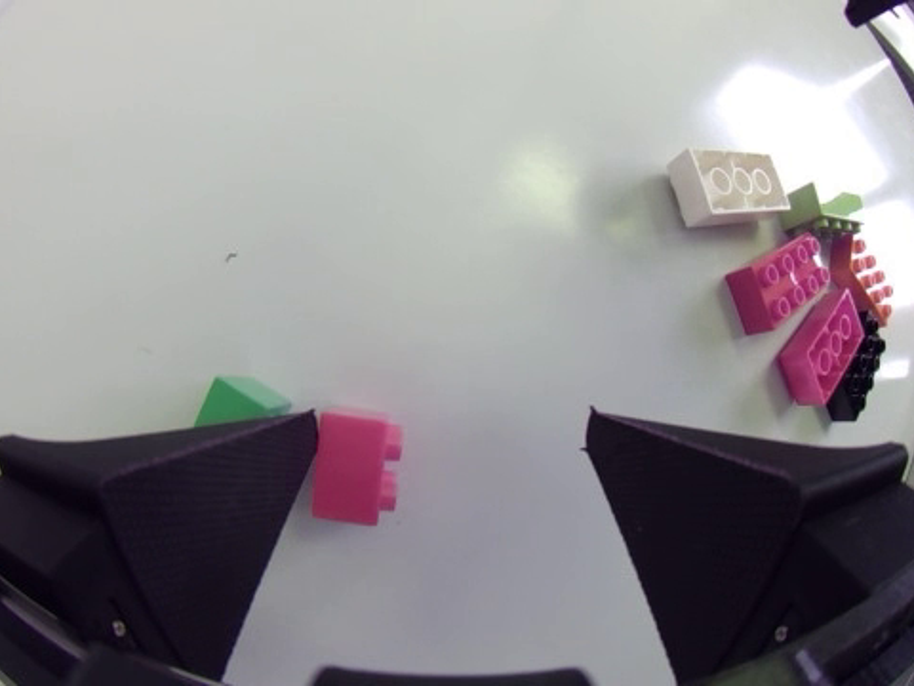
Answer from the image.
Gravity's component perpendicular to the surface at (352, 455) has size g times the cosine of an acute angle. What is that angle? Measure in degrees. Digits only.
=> 1
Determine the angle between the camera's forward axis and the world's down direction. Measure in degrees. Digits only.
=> 10
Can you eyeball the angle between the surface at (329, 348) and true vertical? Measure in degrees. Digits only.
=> 90
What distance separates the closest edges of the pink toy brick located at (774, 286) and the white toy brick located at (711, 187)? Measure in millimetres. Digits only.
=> 14
